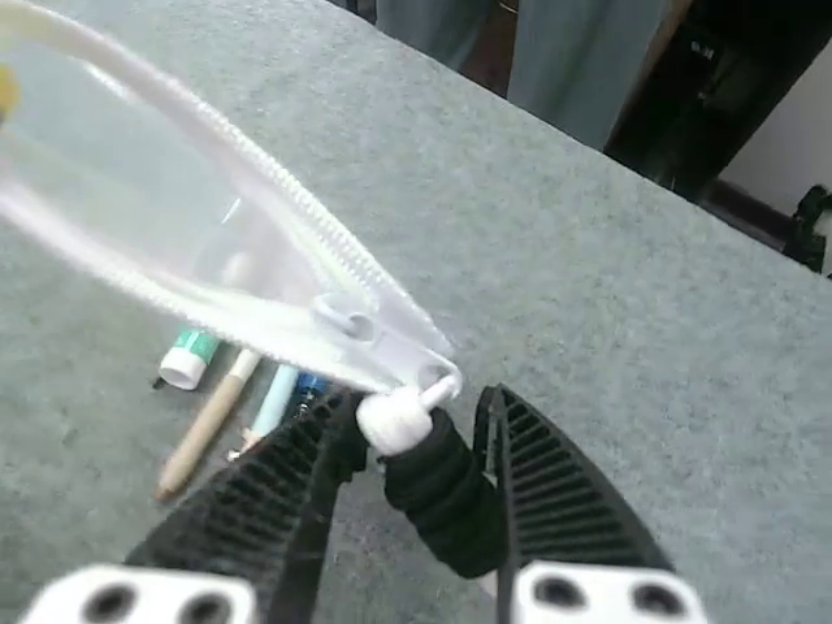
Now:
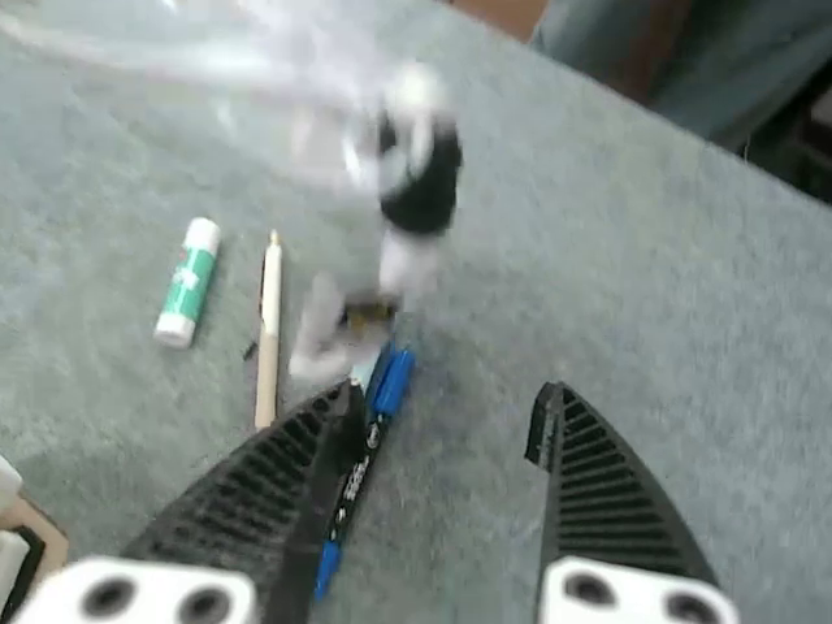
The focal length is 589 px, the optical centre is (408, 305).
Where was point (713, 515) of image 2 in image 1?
[670, 543]
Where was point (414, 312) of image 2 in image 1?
hidden
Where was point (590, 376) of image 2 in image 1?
[538, 393]
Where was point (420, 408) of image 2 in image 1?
hidden
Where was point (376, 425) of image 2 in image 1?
hidden
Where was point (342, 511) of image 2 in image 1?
hidden
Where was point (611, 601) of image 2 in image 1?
on the gripper
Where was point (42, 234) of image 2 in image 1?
out of view
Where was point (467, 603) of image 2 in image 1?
out of view
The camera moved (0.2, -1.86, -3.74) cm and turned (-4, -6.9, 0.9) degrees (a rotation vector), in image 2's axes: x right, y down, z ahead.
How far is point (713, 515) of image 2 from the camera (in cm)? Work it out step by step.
Same point in image 1: (670, 543)
Lens distortion: small
With the camera's turn undone = (670, 543) rotated by (4, 6.9, -0.9) degrees = (756, 505)
Shift in x = 756 - 713 = 43 px
Pixels from centre = 756 - 408 = 348 px
Depth = (focal length * move right - pixels from centre * move ahead) / shift = (589 * 0.2 - 348 * (-3.74)) / 43 = (117.8 - (-1301.52)) / 43 = 1419.32 / 43 = 33.0 cm
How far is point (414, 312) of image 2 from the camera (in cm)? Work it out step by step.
Same point in image 1: hidden, so can't triangulate
Estimated depth: about 37.9 cm
